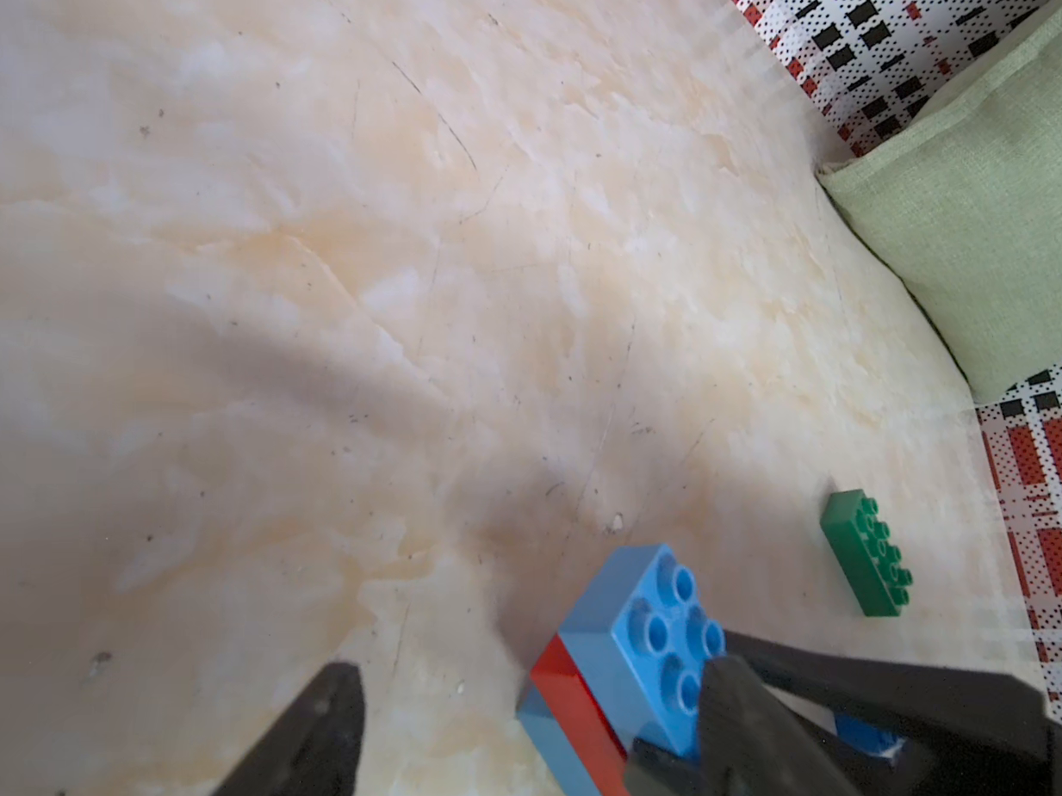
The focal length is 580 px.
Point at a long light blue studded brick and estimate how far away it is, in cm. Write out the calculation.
Pixel: (637, 633)
Edge pixels: (590, 689), (714, 621)
Size in the image = √((714 - 590)² + (689 - 621)²) = 141 px
Physical size ≈ 3.6 cm
Distance from the camera = focal length × physical size / size in the image = 580 × 3.6 / 141 = 14.8 cm
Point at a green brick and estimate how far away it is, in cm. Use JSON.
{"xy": [861, 547], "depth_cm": 33.5}
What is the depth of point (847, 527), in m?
0.336
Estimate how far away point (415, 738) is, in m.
0.158
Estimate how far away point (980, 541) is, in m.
0.547
